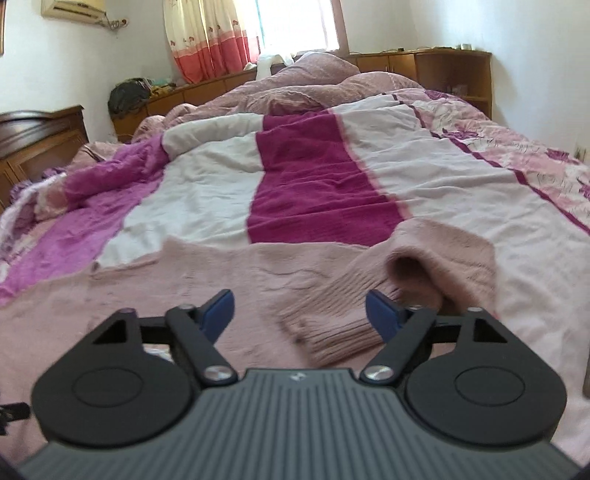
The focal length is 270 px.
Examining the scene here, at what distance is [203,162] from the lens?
58.7 cm

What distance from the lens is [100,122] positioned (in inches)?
73.79

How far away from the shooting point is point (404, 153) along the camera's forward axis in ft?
1.432

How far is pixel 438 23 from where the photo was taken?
1683 mm

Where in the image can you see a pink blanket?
[313, 85]

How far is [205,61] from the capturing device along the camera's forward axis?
2122mm

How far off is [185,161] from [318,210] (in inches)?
17.15

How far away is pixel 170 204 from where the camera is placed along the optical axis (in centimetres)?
49.2

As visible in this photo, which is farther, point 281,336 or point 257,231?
point 257,231

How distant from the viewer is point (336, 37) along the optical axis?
222.7cm

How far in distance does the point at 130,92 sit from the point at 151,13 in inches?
37.62

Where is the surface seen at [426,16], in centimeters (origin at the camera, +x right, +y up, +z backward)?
(119.5, 196.8, -179.7)

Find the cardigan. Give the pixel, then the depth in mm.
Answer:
(184, 288), 267 mm

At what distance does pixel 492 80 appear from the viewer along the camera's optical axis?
136.7cm

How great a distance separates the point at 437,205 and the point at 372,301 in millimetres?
243

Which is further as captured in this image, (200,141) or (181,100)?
(181,100)

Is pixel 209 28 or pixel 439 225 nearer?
pixel 439 225

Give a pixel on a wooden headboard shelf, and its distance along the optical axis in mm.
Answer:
(442,70), 1679 mm

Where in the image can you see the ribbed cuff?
[332,314]

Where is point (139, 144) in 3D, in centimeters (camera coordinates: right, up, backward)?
(-49.9, 25.7, -72.7)

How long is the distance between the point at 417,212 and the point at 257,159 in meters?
0.370
